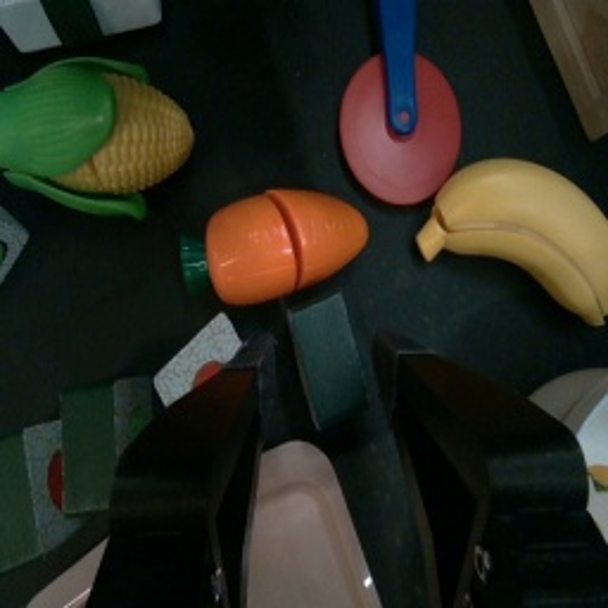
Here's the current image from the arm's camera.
Point (24, 293) vs the carrot located at (281, 243), which is nearer the lens?
Answer: The nearer one is the carrot located at (281, 243).
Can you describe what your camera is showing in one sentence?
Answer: My black gripper is over a dark surface scattered with toy food, including a carrot, a banana and an ear of corn, along with a red and blue toy cutter and some green and white blocks.
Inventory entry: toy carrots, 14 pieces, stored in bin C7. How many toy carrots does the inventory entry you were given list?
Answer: The entry lists 14 pieces.
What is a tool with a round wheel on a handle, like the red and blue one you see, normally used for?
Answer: It is normally used for cutting pizza into slices.
